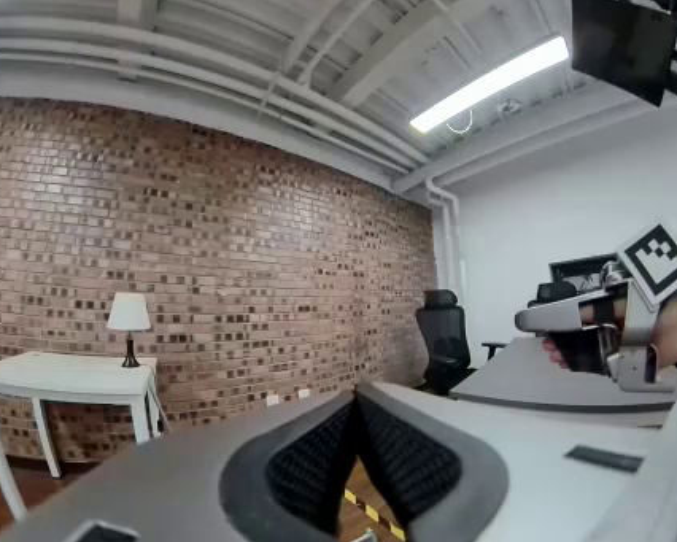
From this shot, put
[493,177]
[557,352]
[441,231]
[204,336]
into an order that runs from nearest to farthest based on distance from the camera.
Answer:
[557,352], [204,336], [493,177], [441,231]

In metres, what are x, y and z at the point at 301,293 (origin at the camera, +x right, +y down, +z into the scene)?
(-0.276, 0.165, 1.755)

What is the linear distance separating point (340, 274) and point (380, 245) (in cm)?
58.0

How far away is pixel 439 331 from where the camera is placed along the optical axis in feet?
5.90

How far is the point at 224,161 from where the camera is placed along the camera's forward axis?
1.50 m

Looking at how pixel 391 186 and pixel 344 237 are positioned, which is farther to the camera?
pixel 391 186

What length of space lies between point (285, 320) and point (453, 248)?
6.430 feet

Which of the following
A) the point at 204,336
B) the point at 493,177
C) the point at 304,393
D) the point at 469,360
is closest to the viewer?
the point at 204,336

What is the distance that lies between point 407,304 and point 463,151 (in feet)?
5.25

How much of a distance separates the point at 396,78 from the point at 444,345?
2.18m

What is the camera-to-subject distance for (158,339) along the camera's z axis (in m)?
1.16

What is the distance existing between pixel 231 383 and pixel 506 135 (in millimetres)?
2782

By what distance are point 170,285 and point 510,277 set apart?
284.6 cm

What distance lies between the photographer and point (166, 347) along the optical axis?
46.42 inches

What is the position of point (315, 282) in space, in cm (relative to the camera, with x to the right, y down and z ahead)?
(-17.7, 8.6, 183.8)

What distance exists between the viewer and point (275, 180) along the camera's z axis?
1.72 metres

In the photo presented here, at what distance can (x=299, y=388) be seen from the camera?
64.12 inches

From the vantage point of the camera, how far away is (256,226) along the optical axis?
160.4 cm

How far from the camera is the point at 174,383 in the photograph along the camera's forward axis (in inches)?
45.95

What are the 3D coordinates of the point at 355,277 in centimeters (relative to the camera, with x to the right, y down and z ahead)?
(14.6, 5.5, 207.9)

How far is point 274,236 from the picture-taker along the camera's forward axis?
5.498ft

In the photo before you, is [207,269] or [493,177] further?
[493,177]
